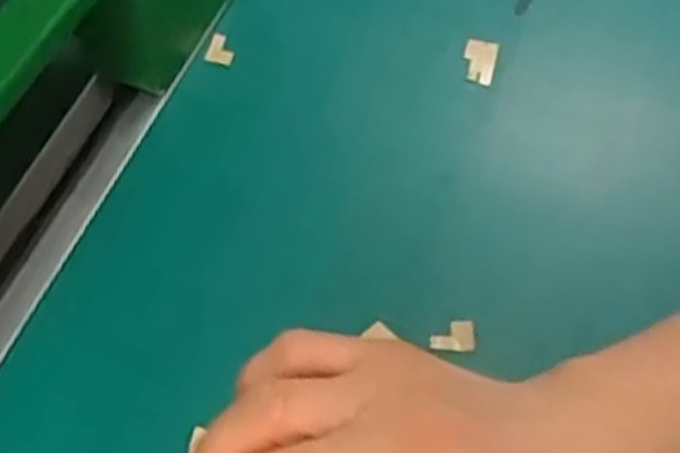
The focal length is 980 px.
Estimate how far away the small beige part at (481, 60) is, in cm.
48.8
